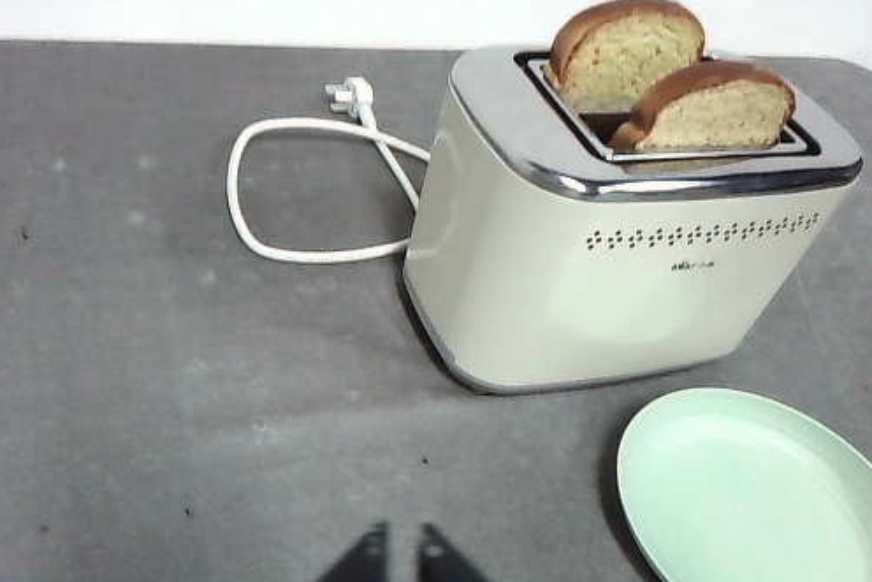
Question: Which side of the gripper, left or right, faces toward the toaster in the camera image?
Answer: Right.

Question: Suppose a half-photo thumbnail must include the toaster. Which half, left or right, should it show?
Answer: Right.

Question: Is a leftward sweep from the image centre the one that risks meeting the brown crust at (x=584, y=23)?
Answer: No.

